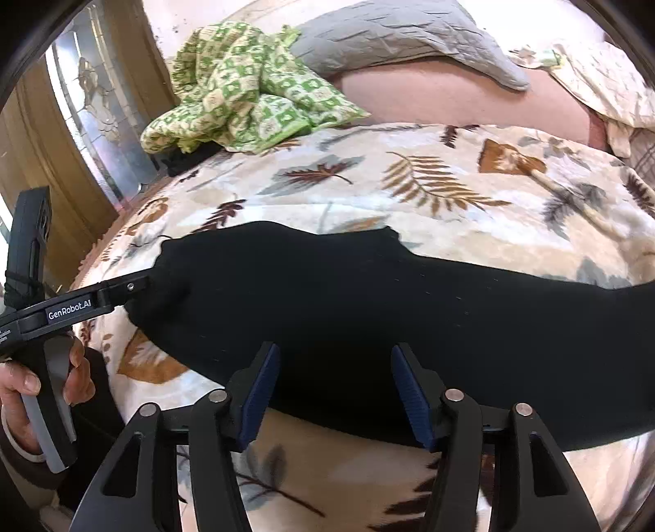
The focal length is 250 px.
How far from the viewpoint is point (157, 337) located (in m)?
0.20

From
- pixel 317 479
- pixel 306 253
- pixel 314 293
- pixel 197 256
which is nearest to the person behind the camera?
pixel 317 479

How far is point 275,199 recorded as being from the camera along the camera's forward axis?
1.070 ft

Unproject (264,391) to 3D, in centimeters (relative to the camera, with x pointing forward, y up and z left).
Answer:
(9.1, -4.3, 2.8)

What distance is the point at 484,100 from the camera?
0.37m

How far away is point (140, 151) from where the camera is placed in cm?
79.5

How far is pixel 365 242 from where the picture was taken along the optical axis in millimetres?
191

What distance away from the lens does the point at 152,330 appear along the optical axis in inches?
7.82

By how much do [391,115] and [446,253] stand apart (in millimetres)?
471

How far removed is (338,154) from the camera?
0.39m

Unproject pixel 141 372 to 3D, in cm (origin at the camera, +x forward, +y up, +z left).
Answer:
(18.6, -9.0, 19.2)

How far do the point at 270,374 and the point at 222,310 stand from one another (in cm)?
10.1

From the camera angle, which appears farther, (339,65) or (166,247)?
(339,65)

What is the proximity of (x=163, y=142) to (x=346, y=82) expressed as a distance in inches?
22.27

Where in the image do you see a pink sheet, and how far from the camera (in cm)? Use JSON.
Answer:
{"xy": [450, 98], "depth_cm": 40.6}

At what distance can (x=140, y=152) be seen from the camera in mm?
796

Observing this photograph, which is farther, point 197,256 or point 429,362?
point 197,256

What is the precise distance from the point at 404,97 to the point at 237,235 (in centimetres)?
51.3

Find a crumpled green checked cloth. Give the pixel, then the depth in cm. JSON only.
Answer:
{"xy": [245, 89], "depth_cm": 41.8}

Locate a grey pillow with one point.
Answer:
[401,37]

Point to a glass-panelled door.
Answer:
(93, 122)
